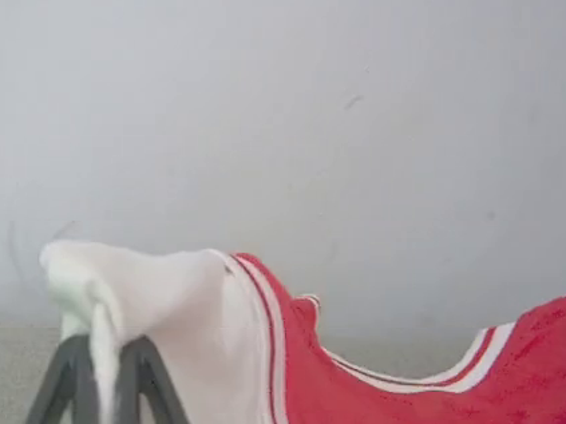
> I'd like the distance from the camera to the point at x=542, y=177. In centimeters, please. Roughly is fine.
Maybe 59cm.
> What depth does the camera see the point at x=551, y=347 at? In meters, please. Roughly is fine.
Close to 0.33m.
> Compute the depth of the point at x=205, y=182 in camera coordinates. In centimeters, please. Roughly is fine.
The point at x=205, y=182 sits about 51cm away.
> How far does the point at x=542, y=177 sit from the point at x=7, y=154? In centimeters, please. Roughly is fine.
It comes to 42cm.
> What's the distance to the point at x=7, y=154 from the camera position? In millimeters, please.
Depth: 452mm.
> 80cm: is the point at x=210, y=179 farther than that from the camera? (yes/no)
No.
